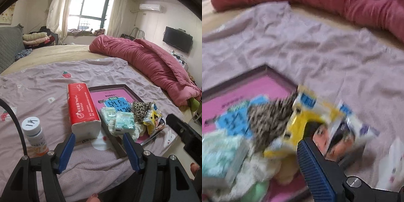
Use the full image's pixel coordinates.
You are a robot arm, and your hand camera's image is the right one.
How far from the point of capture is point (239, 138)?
256mm

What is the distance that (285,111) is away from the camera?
284 mm

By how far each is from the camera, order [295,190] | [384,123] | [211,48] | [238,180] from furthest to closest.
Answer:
[211,48] → [384,123] → [295,190] → [238,180]

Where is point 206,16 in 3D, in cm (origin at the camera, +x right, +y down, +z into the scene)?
(-56.6, -52.4, 109.6)

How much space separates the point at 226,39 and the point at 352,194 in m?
0.745

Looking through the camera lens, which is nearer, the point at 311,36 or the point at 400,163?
the point at 400,163

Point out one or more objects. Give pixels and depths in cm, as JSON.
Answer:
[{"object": "leopard-print cloth", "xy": [269, 119], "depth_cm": 26.5}]

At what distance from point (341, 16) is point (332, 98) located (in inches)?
18.93

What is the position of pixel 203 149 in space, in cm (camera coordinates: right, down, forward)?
(-15.3, 7.9, 29.4)

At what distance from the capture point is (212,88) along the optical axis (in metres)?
0.428

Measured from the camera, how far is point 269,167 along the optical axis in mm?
250

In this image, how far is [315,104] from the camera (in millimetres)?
279

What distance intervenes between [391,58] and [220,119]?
41.2 centimetres

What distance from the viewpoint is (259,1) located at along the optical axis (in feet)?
3.272

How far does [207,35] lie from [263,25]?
0.730 feet

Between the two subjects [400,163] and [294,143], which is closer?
[294,143]

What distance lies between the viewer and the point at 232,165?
0.732 ft

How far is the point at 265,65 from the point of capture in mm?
480
